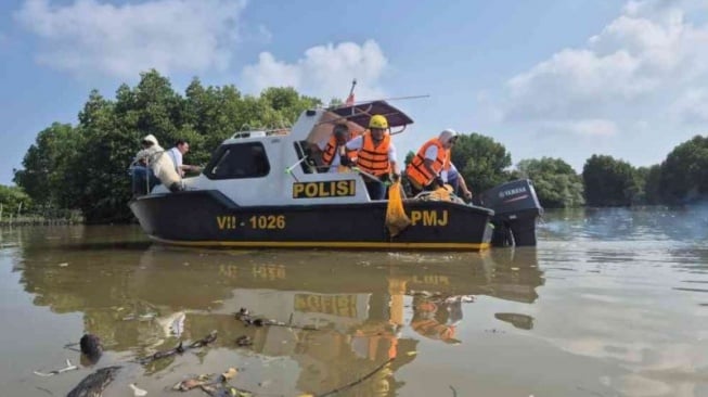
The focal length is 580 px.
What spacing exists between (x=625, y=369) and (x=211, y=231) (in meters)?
7.97

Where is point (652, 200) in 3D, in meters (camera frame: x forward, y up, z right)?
(67.44, -0.19, 34.83)

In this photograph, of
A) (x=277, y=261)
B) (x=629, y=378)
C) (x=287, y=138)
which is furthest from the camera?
(x=287, y=138)

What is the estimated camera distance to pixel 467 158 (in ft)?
194

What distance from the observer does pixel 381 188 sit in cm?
923

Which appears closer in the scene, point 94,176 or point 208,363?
point 208,363

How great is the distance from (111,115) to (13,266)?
2090 centimetres

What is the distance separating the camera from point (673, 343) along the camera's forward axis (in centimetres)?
324

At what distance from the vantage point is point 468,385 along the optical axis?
262 centimetres

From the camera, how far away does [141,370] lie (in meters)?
2.91

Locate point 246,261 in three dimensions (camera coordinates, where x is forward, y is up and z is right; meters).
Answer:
(7.75, -0.85, -1.44)

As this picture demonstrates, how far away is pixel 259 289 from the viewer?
5.38 meters

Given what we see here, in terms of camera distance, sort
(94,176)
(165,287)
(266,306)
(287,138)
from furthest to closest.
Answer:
(94,176), (287,138), (165,287), (266,306)

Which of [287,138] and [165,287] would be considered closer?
[165,287]

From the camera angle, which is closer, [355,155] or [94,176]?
[355,155]

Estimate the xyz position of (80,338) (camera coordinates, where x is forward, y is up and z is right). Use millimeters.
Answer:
(3412, -830, -1615)

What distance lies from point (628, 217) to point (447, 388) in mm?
23519

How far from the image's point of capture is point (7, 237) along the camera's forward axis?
1639cm

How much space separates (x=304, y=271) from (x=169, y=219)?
15.2ft

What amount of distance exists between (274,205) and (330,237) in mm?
1094

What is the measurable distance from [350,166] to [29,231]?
609 inches

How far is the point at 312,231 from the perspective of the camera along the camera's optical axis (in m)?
9.14

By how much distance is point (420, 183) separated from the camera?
9391mm
